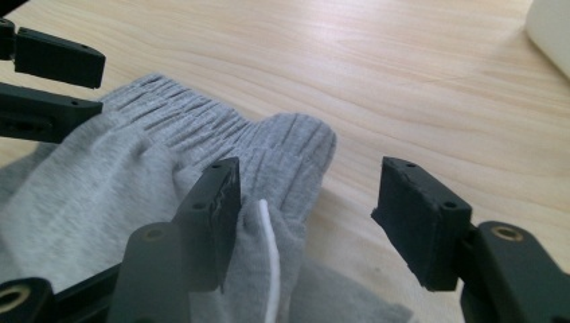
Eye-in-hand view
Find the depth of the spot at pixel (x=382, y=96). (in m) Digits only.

0.187

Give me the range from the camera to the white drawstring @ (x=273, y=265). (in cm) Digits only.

9.5

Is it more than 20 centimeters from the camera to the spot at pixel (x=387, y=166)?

No.

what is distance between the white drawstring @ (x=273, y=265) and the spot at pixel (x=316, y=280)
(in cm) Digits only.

2.9

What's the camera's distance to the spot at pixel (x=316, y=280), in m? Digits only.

0.116

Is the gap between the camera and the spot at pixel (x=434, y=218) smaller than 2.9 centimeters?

No.

